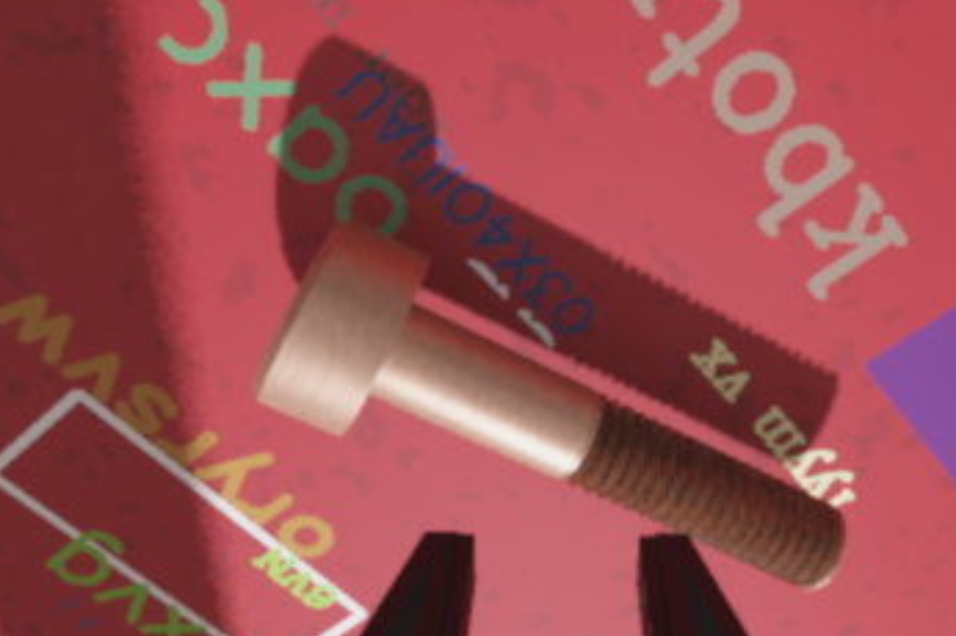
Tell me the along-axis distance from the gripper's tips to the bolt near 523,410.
6 centimeters in the pointing direction.
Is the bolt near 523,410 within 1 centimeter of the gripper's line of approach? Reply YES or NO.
NO
